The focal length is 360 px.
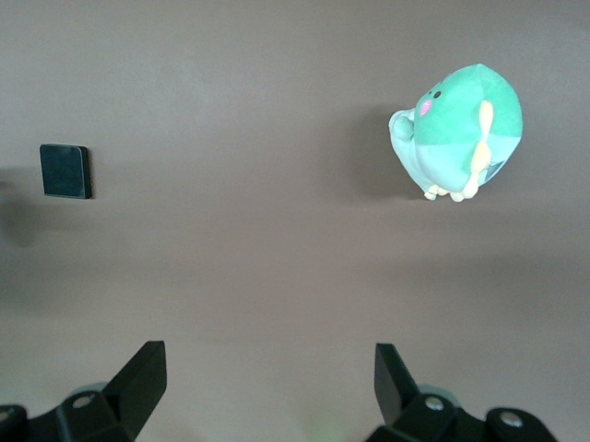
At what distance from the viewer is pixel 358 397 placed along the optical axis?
62.5cm

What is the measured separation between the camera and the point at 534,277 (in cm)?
54.4

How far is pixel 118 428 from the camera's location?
94 millimetres

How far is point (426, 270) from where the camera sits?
0.56 meters

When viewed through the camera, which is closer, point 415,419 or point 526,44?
point 415,419

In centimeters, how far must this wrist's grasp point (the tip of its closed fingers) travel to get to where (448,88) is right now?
31.6

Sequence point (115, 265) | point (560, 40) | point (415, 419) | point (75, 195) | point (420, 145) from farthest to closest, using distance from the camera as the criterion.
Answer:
1. point (115, 265)
2. point (75, 195)
3. point (560, 40)
4. point (420, 145)
5. point (415, 419)

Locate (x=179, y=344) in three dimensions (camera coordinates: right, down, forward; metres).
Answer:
(-0.212, 0.220, 0.637)

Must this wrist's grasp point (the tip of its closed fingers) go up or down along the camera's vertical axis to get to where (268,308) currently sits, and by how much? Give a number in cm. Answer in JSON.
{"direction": "down", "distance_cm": 8.6}

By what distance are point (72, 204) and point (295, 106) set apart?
40.6 centimetres

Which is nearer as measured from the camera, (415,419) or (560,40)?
(415,419)

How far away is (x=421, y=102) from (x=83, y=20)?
19.70 inches

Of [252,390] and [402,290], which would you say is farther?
[252,390]

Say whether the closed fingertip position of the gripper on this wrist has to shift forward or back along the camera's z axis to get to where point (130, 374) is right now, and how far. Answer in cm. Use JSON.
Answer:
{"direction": "back", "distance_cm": 4.2}

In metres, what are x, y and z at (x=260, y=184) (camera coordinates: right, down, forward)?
(-0.057, -0.058, 0.552)

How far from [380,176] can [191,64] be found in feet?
1.06

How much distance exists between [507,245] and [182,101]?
53.6 cm

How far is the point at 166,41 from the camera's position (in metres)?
0.52

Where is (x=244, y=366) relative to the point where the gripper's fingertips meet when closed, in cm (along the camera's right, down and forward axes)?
(-8.3, 19.6, 46.9)

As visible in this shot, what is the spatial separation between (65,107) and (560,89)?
0.72m

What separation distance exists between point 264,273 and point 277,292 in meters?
0.04

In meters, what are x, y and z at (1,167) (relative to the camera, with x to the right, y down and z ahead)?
(-0.494, -0.093, 0.590)

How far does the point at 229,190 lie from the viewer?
0.56m

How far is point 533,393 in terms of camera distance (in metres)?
0.59

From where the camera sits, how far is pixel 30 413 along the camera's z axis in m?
0.71

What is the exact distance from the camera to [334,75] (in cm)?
50.4

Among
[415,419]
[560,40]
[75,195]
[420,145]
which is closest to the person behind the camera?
[415,419]
